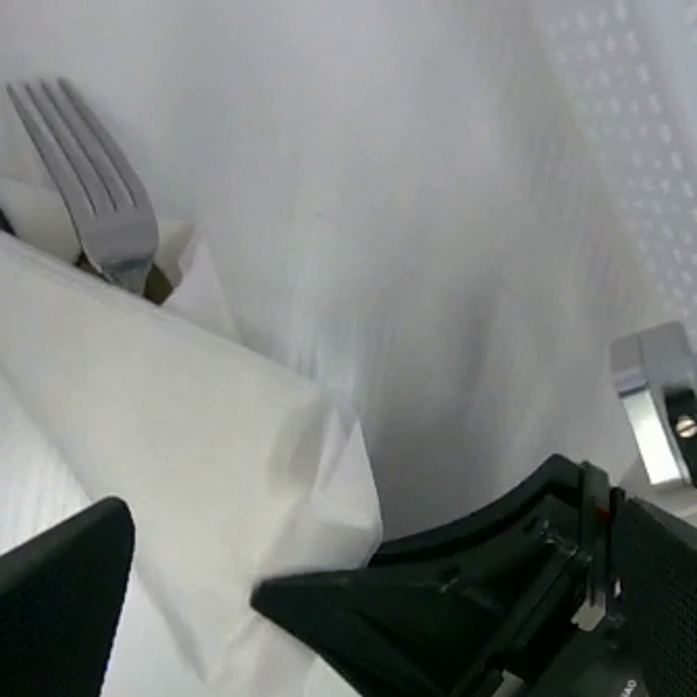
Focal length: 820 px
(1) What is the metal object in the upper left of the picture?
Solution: A fork
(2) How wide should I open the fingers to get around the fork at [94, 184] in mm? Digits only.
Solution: 24
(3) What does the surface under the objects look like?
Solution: Whitish and slightly shiny
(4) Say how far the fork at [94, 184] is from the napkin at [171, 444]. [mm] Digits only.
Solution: 91
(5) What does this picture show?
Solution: A black gripper is at a white napkin wrapped around a metal fork, on a whitish surface.
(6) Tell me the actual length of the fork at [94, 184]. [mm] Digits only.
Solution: 70
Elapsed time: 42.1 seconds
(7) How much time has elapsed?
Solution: The elapsed time is 42.1 seconds.
